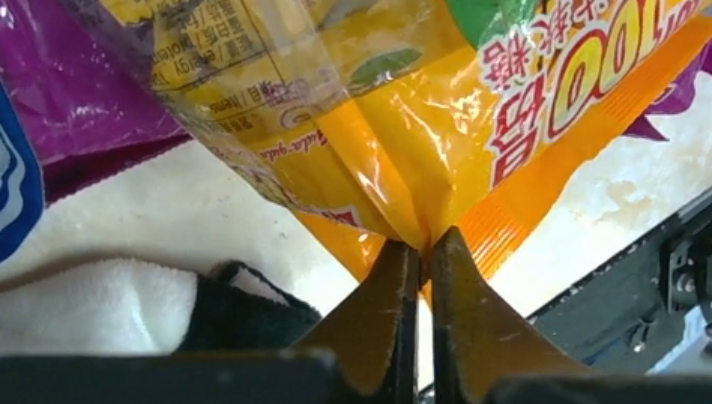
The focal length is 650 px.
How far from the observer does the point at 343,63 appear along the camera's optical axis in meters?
0.105

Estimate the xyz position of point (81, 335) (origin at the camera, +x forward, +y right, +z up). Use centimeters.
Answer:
(19.8, -7.8, -3.8)

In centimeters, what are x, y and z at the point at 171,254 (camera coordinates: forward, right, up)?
(22.8, -6.1, -1.7)

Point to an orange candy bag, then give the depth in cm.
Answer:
(502,68), 11.2 cm

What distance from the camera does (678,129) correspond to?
14.87 inches

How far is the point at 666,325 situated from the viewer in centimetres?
44.2

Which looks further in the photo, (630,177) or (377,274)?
(630,177)

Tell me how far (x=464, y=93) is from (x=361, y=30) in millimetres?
21

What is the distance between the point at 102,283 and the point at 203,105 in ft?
0.363

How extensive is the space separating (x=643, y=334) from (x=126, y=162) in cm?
37.5

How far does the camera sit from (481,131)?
116mm

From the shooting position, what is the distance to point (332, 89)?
0.106 metres

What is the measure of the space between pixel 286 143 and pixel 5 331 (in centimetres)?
12.5

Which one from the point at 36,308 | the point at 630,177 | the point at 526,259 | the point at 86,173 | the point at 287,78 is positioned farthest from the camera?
the point at 630,177

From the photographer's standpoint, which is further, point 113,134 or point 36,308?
point 36,308

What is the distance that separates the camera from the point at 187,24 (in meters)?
0.104

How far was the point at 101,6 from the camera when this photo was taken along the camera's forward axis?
10.6 centimetres

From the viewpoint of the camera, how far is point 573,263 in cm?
36.3
